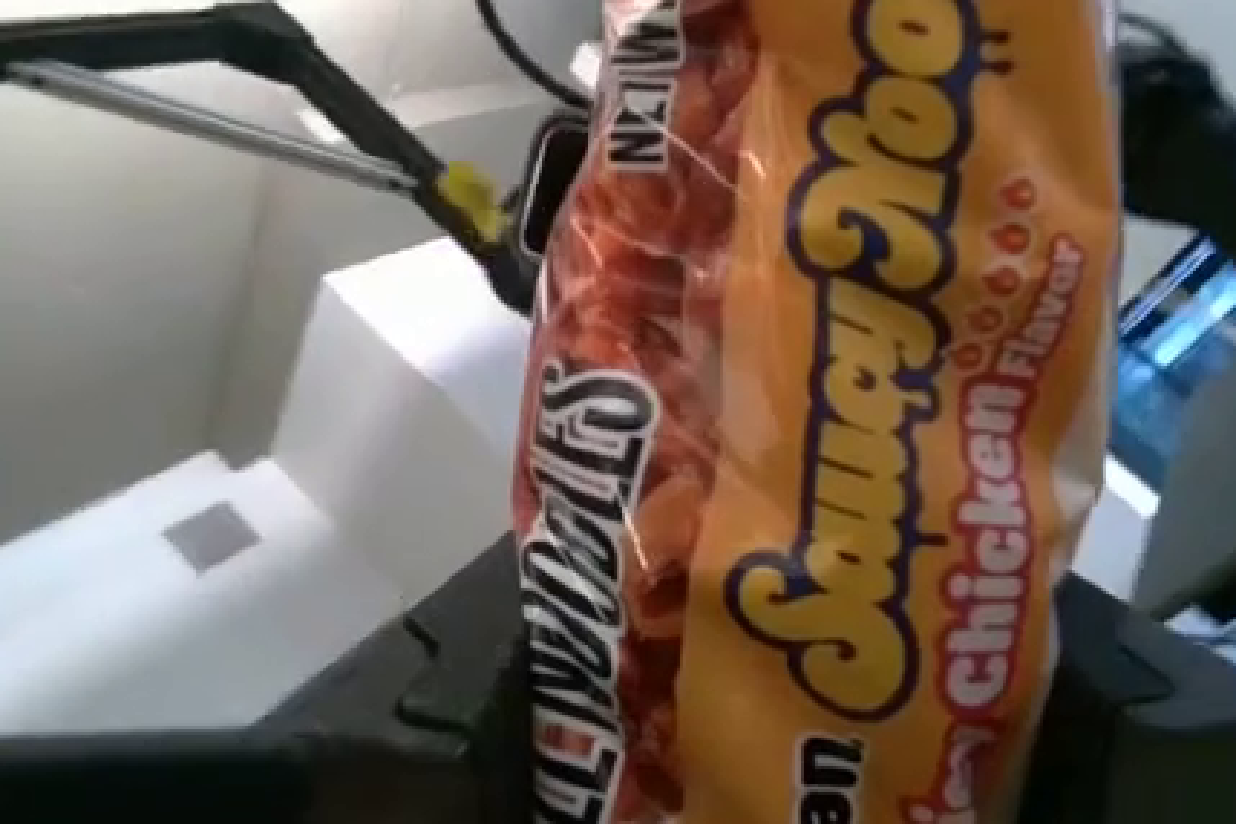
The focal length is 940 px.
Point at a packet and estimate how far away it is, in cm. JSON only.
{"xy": [865, 295], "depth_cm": 6.9}
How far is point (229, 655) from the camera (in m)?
3.244
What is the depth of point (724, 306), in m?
0.072
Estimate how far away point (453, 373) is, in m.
3.400
